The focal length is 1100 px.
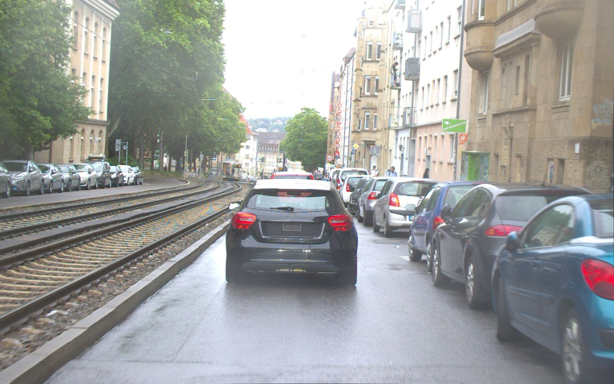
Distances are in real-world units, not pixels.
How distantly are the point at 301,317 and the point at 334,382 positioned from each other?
11.4ft

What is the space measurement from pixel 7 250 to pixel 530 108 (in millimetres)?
18345

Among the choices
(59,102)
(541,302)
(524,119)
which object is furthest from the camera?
(59,102)

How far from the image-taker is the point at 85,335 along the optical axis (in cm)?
922

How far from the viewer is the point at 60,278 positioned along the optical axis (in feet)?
49.6

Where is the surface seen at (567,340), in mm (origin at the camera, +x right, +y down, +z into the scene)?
(1874, 1083, 7825)

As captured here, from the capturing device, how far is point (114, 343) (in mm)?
9691

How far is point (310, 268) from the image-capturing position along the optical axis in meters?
13.9

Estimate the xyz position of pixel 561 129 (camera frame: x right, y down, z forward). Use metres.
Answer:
(6.70, -1.52, 28.60)

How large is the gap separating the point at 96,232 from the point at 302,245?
1103 cm

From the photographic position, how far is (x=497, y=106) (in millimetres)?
38673

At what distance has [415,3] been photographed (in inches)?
2894

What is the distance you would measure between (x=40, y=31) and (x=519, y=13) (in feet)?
61.2

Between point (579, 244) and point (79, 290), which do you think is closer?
point (579, 244)

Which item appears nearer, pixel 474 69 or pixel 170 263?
pixel 170 263

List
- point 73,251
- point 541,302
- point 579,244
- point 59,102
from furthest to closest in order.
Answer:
point 59,102, point 73,251, point 541,302, point 579,244

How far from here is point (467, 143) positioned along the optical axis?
4577 centimetres

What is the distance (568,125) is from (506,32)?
1076 cm

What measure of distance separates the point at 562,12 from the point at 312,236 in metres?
15.0

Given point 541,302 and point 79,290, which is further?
point 79,290

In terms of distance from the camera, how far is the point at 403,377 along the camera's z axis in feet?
27.5

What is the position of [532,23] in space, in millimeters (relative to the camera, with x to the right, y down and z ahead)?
(6921, -4969, 33246)

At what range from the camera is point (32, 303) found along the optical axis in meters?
12.3
